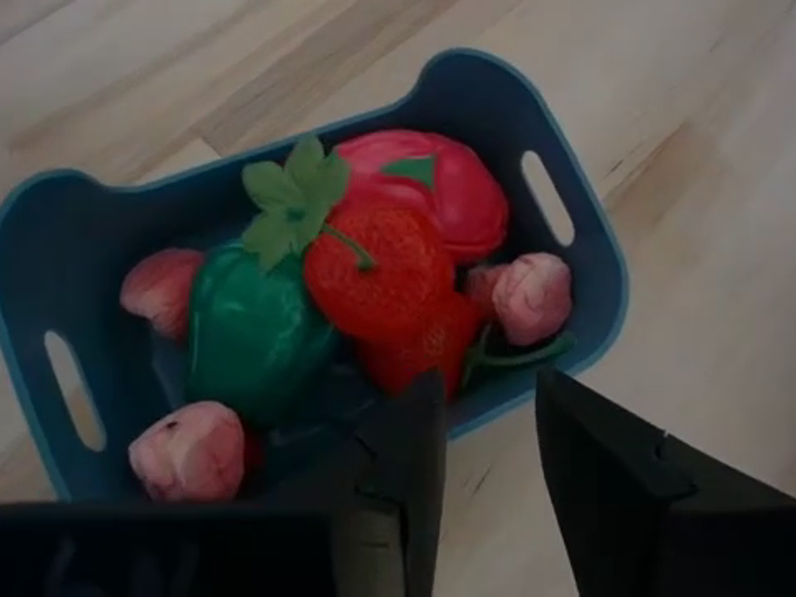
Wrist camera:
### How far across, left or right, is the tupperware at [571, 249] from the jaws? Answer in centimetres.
Something like 3.1 centimetres right.

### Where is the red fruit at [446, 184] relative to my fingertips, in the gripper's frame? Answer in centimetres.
Shift 0.9 centimetres left, 3.3 centimetres up and 7.2 centimetres forward.

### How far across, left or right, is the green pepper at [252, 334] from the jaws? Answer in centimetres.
Something like 6.3 centimetres left.

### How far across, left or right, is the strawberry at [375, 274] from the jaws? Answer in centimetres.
Something like 2.7 centimetres left.

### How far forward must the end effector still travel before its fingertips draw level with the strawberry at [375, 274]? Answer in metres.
Approximately 0.038 metres.

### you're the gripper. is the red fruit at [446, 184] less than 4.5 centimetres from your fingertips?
no

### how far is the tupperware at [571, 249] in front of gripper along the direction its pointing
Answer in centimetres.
7.2 centimetres ahead.

